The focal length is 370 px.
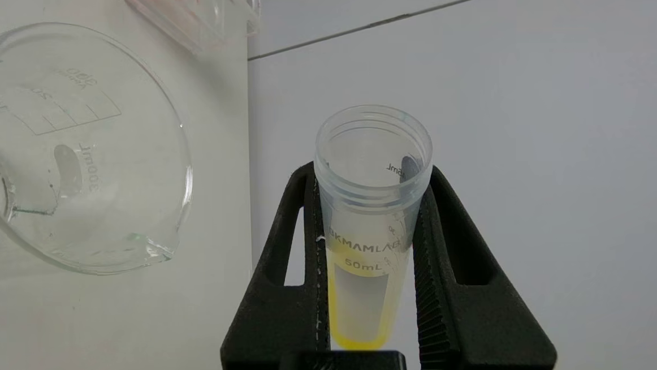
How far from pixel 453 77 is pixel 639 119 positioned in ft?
0.529

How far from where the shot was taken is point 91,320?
8.39 inches

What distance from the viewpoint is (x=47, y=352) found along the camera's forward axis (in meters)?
0.189

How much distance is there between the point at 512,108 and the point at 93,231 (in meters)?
0.352

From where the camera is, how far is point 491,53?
360 millimetres

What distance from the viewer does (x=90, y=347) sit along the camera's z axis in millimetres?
210

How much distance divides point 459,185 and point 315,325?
0.991 feet

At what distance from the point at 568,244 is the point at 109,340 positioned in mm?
350

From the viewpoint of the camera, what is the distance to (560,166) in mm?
321

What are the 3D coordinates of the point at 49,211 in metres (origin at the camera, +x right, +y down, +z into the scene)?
(-0.151, 0.015, 0.200)

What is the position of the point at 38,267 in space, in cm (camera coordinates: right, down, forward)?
(-15.0, 4.3, 19.1)

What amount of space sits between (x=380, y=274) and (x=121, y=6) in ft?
0.901

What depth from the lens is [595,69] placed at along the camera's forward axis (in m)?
0.326

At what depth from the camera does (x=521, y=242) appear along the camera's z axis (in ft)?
1.050

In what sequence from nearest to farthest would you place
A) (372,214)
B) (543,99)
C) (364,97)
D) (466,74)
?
(372,214), (543,99), (466,74), (364,97)

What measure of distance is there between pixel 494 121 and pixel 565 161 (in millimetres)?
71

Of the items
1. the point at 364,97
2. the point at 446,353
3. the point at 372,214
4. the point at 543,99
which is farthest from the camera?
the point at 364,97

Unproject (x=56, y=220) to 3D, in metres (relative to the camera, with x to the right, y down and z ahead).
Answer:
(-0.149, 0.019, 0.203)

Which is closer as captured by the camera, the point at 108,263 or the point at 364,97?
the point at 108,263

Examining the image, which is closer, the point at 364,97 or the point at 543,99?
the point at 543,99

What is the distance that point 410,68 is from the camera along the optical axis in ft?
1.265

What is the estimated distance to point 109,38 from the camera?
25.6cm

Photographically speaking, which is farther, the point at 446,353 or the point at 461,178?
the point at 461,178
